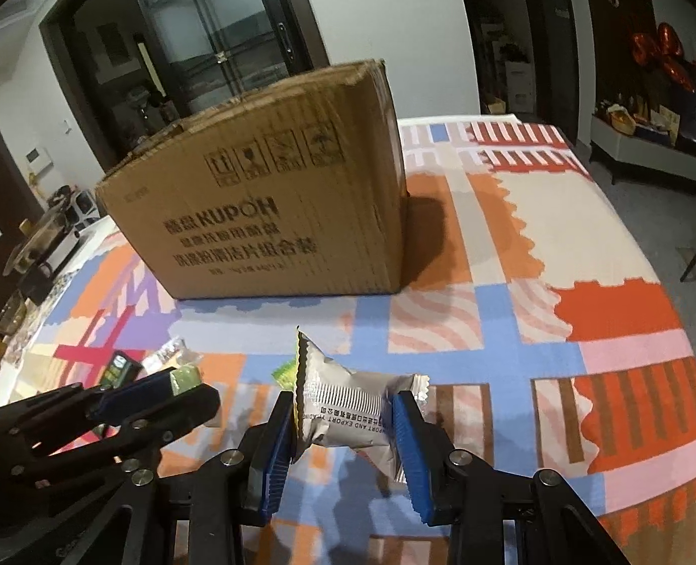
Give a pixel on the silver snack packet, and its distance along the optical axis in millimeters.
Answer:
(346,412), 101 millimeters

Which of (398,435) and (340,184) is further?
(340,184)

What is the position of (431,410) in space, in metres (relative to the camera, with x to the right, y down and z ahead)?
(0.047, 0.070, 0.158)

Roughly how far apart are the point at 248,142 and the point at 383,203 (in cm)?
8.3

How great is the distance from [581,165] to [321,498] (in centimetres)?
48.4

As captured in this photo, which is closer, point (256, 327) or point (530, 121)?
point (256, 327)

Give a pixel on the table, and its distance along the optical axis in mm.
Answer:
[567, 251], 214 mm

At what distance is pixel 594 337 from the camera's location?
156 millimetres

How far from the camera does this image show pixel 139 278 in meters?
0.363

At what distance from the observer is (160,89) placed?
2443 mm

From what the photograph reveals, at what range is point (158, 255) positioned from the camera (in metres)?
0.238

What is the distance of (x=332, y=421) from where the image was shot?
0.099 m

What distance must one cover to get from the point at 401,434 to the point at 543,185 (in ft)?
1.065

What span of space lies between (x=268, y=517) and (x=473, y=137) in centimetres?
49.9

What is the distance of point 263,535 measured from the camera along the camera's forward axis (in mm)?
124

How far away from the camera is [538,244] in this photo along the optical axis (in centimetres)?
22.7

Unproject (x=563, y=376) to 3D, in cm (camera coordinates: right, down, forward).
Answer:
(13.0, 5.3, 14.7)

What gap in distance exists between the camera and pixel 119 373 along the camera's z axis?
22.3cm

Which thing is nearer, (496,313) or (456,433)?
(456,433)
